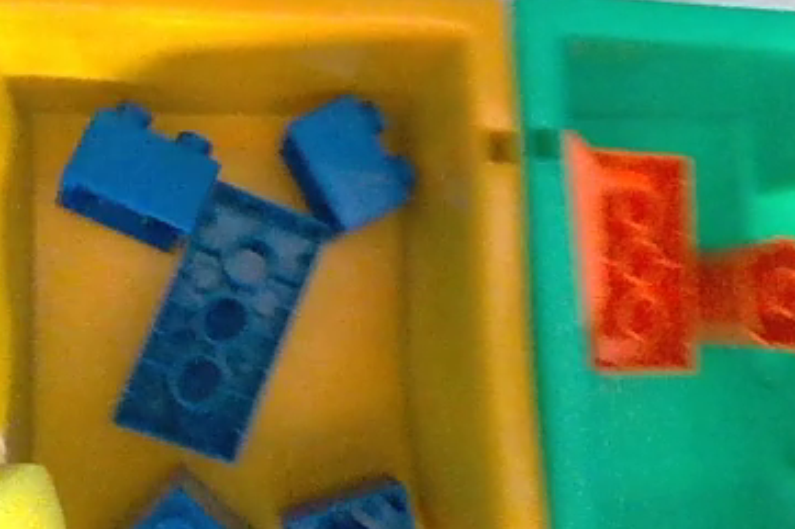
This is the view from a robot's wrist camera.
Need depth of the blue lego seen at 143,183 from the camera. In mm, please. 203 millimetres
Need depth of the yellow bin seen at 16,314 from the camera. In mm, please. 196 millimetres
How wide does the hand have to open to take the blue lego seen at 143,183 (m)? 0.032 metres
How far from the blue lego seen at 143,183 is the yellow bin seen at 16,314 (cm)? 4.1 centimetres
